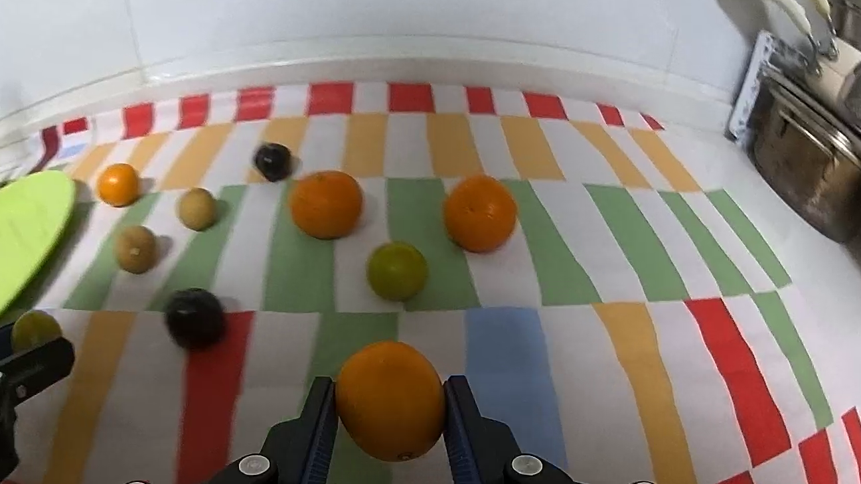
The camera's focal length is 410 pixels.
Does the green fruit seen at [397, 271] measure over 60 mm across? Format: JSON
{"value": false}
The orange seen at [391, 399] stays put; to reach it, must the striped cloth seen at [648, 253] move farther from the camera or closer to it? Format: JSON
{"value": "closer"}
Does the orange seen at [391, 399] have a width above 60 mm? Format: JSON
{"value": false}
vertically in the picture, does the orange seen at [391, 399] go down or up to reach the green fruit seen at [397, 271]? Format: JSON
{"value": "up"}
